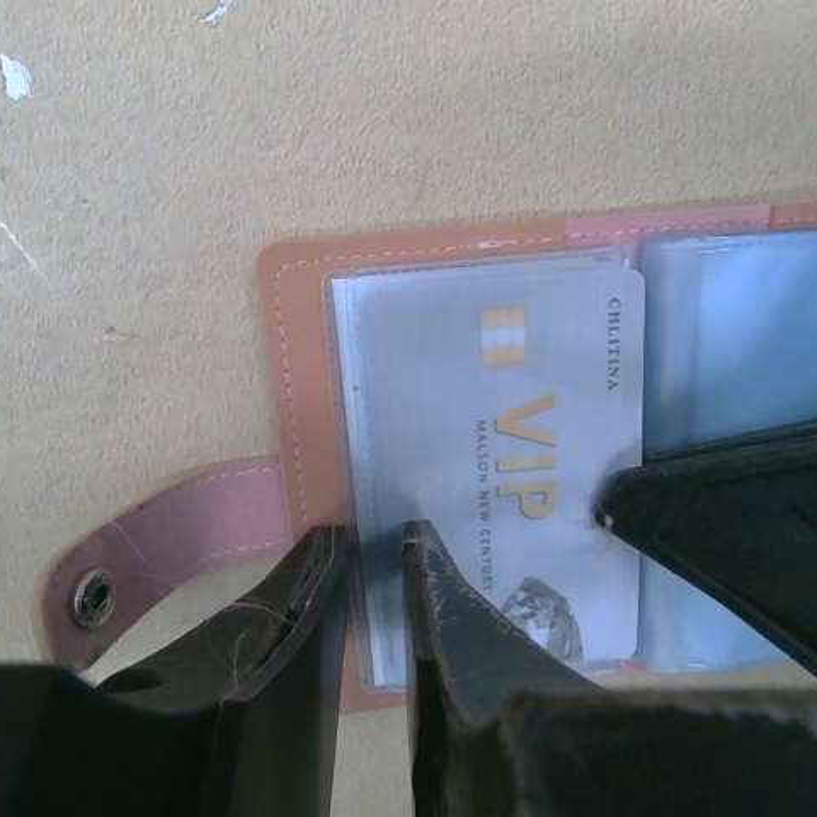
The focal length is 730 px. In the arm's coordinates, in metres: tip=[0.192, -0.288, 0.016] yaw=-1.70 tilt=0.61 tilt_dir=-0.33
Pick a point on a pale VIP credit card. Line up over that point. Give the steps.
Pale VIP credit card: pixel (533, 428)
Where the gripper would land: (372, 529)
Gap right in the image: about 0.033 m
Gap up in the image: about 0.021 m
Image right, in the arm's axes = (cos(yaw), sin(yaw)) = (cos(-1.70), sin(-1.70)) = (-0.129, -0.992)
Image up, in the arm's axes = (-sin(yaw), cos(yaw)) = (0.992, -0.129)
Move = gap right * image right + gap up * image up = 0.033 * (-0.129, -0.992) + 0.021 * (0.992, -0.129) = (0.017, -0.035) m
Goal = tip + move = (0.192, -0.288) + (0.017, -0.035) = (0.209, -0.323) m
Length of the move = sqrt(0.017^2 + (-0.035)^2) = 0.039 m
Lined up before moving (within 0.02 m)? 0.039 >= 0.02, so no
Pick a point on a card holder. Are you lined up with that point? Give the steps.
Card holder: pixel (298, 377)
Where the gripper would land: (372, 529)
Gap right in the image: about -0.014 m
Gap up in the image: about 0.032 m
Image right, in the arm's axes = (cos(yaw), sin(yaw)) = (cos(-1.70), sin(-1.70)) = (-0.129, -0.992)
Image up, in the arm's axes = (-sin(yaw), cos(yaw)) = (0.992, -0.129)
Move = gap right * image right + gap up * image up = -0.014 * (-0.129, -0.992) + 0.032 * (0.992, -0.129) = (0.034, 0.010) m
Goal = tip + move = (0.192, -0.288) + (0.034, 0.010) = (0.226, -0.278) m
Length of the move = sqrt(0.034^2 + 0.010^2) = 0.035 m
Lined up (within 0.02 m)? 0.035 >= 0.02, so no
